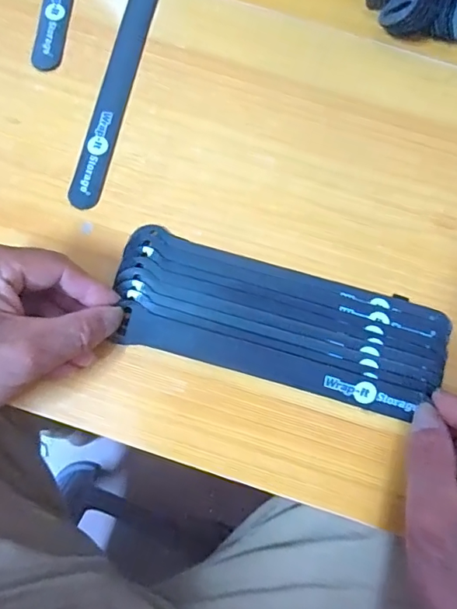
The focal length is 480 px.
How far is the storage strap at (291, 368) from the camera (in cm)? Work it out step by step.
Edges: (124, 321), (417, 405)
Real size ~ 18.0 cm
Apparent size = sqrt((417 - 124)**2 + (405 - 321)**2) = 305 px
Distance from the camera = focal length * real size / apparent size = 480 * 18.0 / 305 = 28.3 cm
